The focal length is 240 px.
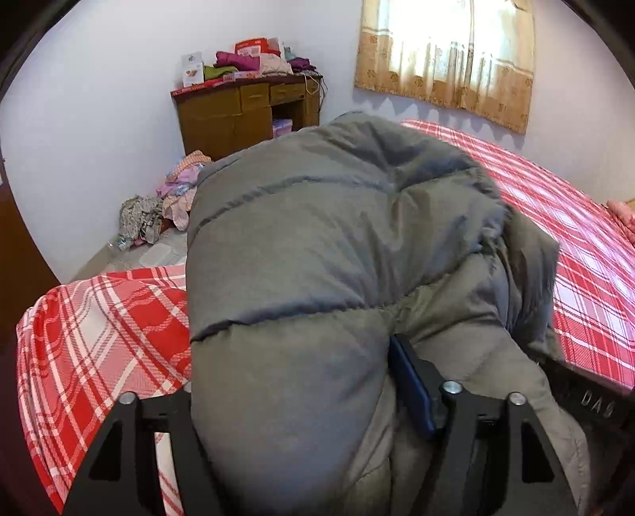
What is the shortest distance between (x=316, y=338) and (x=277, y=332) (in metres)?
0.012

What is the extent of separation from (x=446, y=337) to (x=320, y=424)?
0.071 meters

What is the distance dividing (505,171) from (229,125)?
1382 millimetres

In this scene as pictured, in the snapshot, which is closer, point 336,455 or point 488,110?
point 336,455

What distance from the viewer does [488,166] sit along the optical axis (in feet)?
1.798

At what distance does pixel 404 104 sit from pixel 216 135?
5.110 feet

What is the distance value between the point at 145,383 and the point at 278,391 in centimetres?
14.3

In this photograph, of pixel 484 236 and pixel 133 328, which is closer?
pixel 484 236

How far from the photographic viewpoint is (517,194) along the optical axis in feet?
1.400

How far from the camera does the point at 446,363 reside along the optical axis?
0.093 meters

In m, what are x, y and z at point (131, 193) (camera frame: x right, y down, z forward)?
(-1.214, -0.517, 1.163)

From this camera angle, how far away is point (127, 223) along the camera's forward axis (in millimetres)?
1102

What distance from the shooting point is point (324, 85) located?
1.765 metres

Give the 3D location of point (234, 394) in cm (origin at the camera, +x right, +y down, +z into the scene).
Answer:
(-2.5, 3.5, 6.1)

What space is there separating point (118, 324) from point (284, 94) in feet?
5.897

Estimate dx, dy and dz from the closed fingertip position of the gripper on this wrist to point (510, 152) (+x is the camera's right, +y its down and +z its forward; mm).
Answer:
(975, -651, 713)

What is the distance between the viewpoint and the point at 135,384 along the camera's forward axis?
13.0 cm

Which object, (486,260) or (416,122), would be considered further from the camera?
(416,122)

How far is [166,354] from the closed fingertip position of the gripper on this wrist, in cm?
11.7

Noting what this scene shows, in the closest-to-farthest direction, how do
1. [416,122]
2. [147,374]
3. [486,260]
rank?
1. [486,260]
2. [147,374]
3. [416,122]

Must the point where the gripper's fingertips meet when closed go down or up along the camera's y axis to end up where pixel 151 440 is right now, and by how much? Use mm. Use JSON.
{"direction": "down", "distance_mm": 24}

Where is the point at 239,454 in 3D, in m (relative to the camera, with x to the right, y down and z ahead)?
(-0.022, 0.050, 0.051)

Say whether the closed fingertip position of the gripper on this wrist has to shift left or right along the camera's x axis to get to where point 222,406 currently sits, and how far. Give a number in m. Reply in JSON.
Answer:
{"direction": "left", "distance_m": 0.028}

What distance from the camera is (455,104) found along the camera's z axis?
1.402m

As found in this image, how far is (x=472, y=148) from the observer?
2.289ft

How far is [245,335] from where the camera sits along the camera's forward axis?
0.234 feet

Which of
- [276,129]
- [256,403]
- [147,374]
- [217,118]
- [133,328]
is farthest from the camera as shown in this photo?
[276,129]
